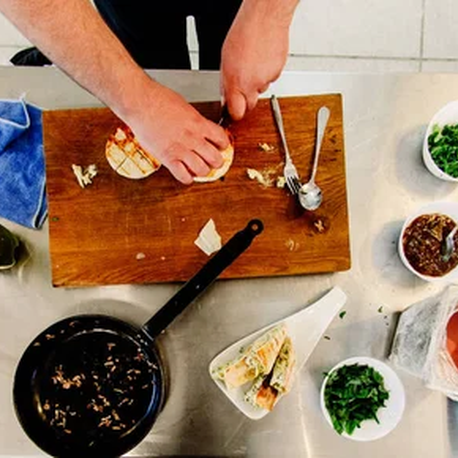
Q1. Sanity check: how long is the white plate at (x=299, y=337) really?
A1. 27.3 cm

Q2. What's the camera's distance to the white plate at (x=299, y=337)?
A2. 106.5 cm

